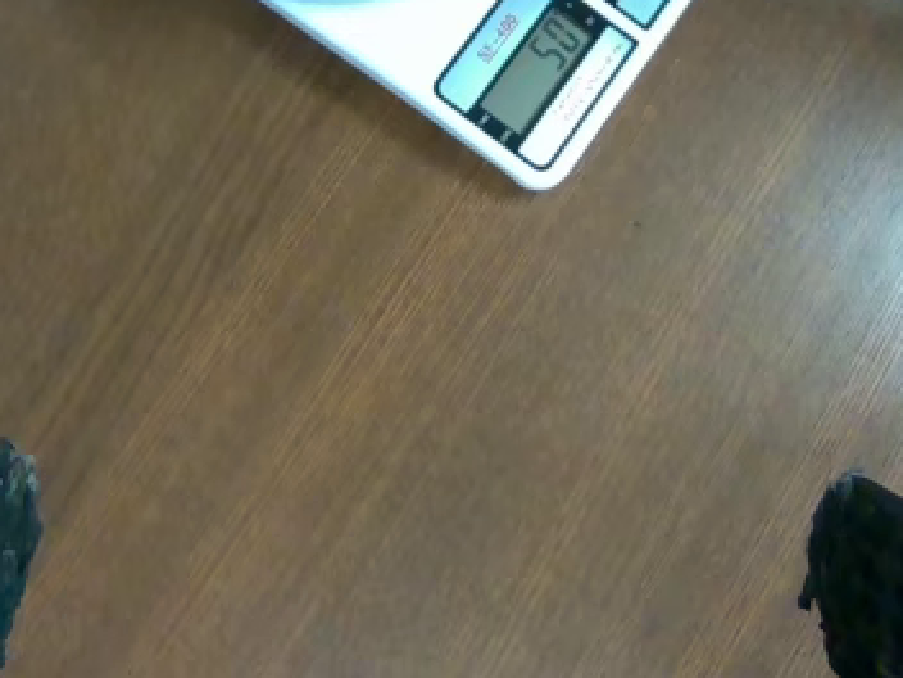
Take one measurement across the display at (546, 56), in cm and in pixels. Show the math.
Physical span ≈ 5.1 cm
Opposite edges: (500, 119), (573, 20)
Span in the image = √((573 − 500)² + (119 − 20)²) = 123 px
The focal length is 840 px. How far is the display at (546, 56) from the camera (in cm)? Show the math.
Distance from the camera = focal length × physical span / span in the image = 840 × 5.1 / 123 = 34.8 cm
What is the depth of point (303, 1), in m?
0.328
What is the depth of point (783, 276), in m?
0.332
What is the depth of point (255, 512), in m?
0.316
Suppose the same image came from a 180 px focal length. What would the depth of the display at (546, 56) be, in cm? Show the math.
Distance from the camera = focal length × physical span / span in the image = 180 × 5.1 / 123 = 7.5 cm
